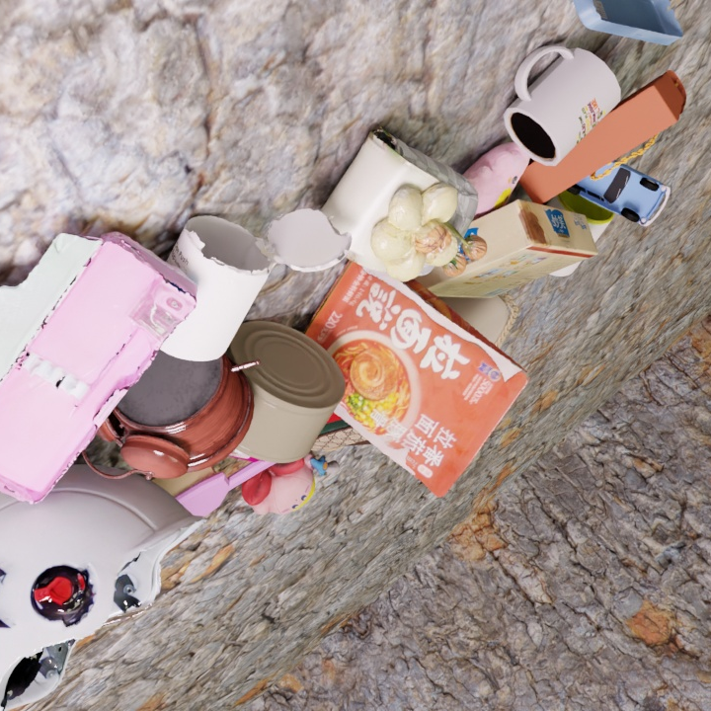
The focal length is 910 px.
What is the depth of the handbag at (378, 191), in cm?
82.6
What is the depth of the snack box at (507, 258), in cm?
105.1
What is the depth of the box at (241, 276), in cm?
73.3
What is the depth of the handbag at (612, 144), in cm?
99.0
